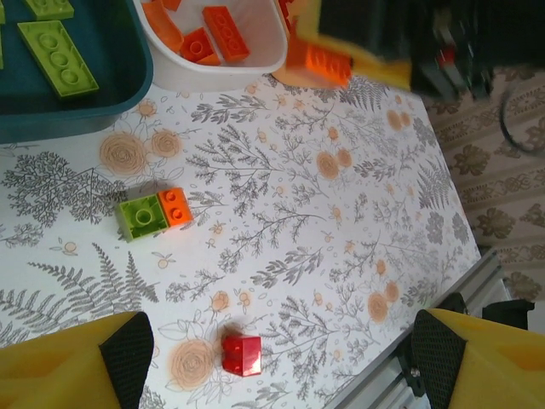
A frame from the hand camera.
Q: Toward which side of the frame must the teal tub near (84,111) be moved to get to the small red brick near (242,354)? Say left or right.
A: right
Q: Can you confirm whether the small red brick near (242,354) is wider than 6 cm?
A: no
